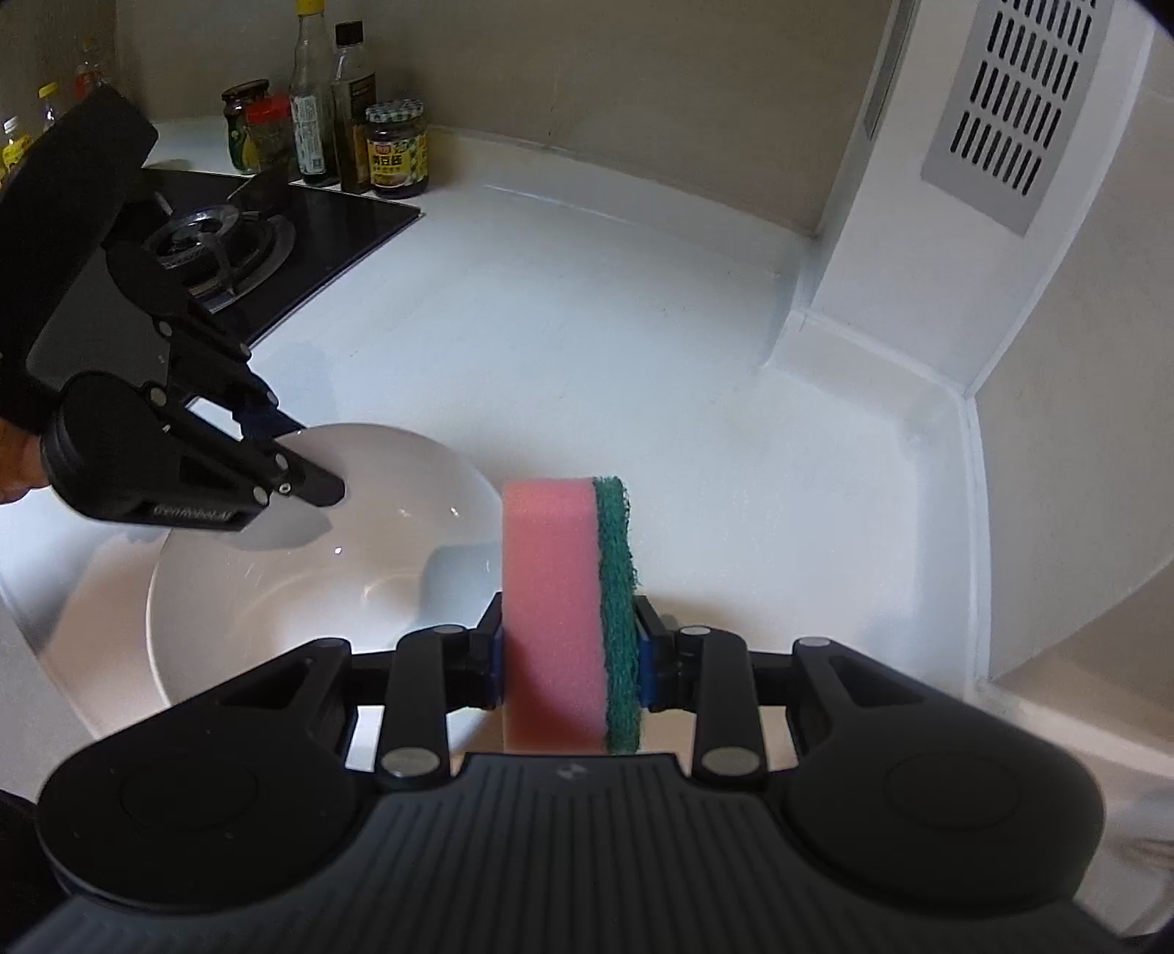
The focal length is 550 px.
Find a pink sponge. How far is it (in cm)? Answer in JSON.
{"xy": [556, 677], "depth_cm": 10.8}
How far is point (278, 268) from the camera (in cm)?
41.1
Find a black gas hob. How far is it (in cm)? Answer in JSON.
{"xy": [336, 230], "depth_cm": 45.6}
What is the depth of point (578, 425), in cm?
34.0
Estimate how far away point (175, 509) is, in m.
0.15
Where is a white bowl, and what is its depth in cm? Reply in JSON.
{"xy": [385, 564], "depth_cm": 24.8}
